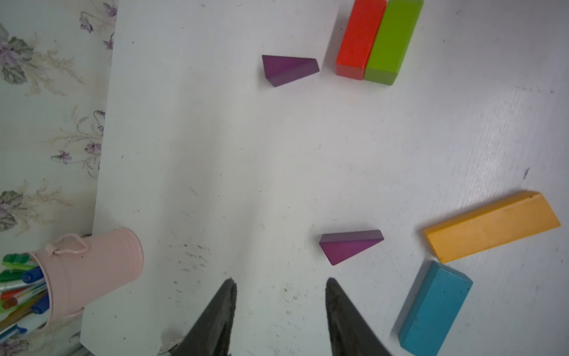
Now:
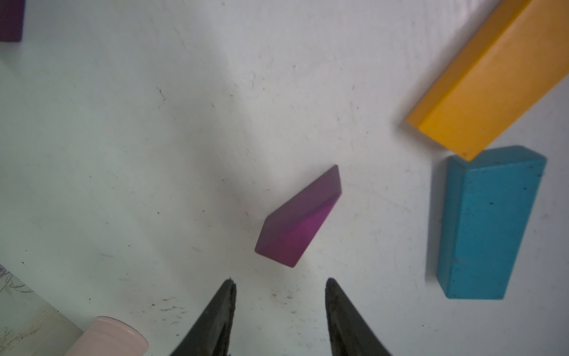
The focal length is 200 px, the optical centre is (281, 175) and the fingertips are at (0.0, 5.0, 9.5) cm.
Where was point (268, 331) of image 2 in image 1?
[255, 319]
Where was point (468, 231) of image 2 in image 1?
[429, 303]
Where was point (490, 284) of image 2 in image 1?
[428, 348]
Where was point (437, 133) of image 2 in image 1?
[433, 241]
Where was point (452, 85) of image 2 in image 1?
[447, 226]
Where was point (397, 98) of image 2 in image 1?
[422, 218]
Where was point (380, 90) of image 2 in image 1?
[416, 210]
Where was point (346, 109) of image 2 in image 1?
[398, 208]
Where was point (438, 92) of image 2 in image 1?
[440, 226]
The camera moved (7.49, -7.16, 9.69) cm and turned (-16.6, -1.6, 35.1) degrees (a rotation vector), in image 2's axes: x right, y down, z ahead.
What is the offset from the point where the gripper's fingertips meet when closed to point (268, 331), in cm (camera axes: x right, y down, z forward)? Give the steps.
In image 1: (255, 319)
Lens distortion: small
Corrected for the turn = (255, 319) rotated by (16.6, 1.6, -35.1) degrees = (323, 237)
Shift in y = 237 − 331 = -94 px
Pixels from centre = 237 − 175 = 62 px
Depth = (focal length × move down − pixels from centre × move ahead) / shift = (200 × (-7.16) − 62 × 9.69) / (-94) = (-1432 − 600.78) / (-94) = -2032.78 / (-94) = 21.6 cm
Right of the camera ≈ -1.4 cm
Down from the camera ≈ 15.8 cm
Offset = (right, down, depth) − fingertips = (-1.4, 15.8, 21.6) − (0.0, 5.0, 9.5) = (-1.4, 10.8, 12.1) cm
Would the fingertips close on that exact spot? no
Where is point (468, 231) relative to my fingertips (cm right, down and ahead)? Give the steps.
In image 1: (429, 303)
Lens distortion: small, but non-square pixels can throw off triangulation
Depth ≈ 10.4 cm
Right of the camera ≈ 9.8 cm
Down from the camera ≈ 2.7 cm
Offset = (right, down, depth) − fingertips = (9.8, 2.7, 10.4) − (0.0, 5.0, 9.5) = (9.8, -2.3, 0.9) cm
Would the fingertips close on that exact spot? no
